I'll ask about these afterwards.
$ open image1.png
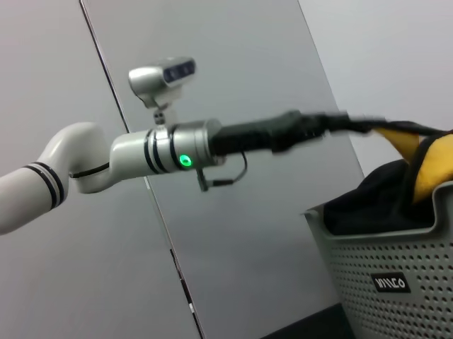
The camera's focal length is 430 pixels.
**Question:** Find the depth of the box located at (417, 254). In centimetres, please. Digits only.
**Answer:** 40.2

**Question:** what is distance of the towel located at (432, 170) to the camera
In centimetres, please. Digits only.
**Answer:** 38.1

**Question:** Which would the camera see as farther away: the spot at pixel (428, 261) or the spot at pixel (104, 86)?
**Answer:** spot at pixel (104, 86)

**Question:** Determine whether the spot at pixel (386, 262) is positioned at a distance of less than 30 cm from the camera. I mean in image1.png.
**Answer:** No.

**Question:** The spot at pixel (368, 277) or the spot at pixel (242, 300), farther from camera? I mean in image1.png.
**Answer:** spot at pixel (242, 300)

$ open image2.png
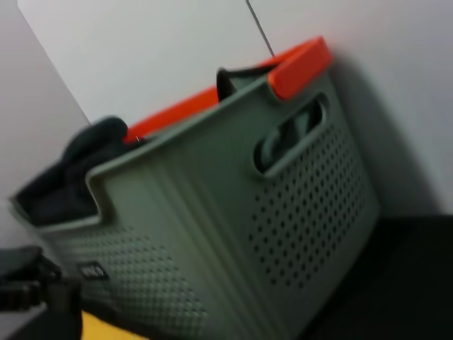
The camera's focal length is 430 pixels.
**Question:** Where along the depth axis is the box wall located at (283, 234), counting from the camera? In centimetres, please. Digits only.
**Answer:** 32.3

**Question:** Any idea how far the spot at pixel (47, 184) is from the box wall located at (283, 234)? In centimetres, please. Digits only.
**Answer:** 24.0

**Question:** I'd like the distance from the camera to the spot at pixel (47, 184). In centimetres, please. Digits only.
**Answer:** 41.9

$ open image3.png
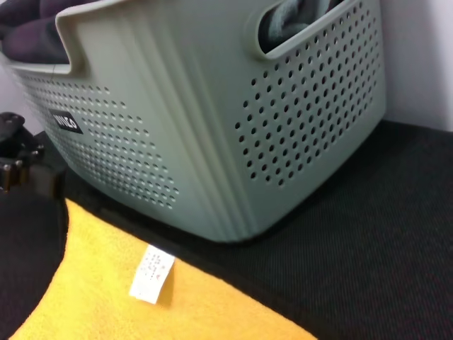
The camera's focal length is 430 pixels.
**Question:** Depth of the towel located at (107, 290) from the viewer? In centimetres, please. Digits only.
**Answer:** 31.9

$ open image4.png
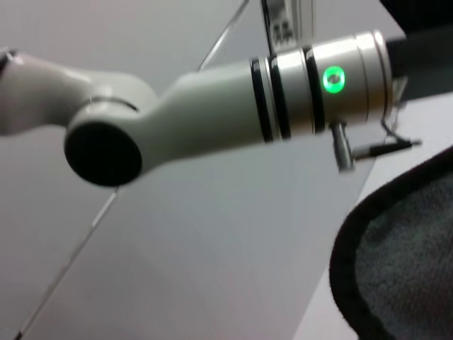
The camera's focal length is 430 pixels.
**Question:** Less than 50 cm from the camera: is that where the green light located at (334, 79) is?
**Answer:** Yes.

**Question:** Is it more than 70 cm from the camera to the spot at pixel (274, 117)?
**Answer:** No.

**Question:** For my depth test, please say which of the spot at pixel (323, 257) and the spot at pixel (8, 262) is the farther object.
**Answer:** spot at pixel (323, 257)

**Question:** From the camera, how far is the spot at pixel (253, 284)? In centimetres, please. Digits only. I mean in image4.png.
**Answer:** 68.8

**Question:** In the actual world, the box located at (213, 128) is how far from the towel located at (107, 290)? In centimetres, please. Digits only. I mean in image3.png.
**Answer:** 15.1

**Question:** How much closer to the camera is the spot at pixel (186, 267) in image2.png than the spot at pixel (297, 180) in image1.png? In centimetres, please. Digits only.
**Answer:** 45.4

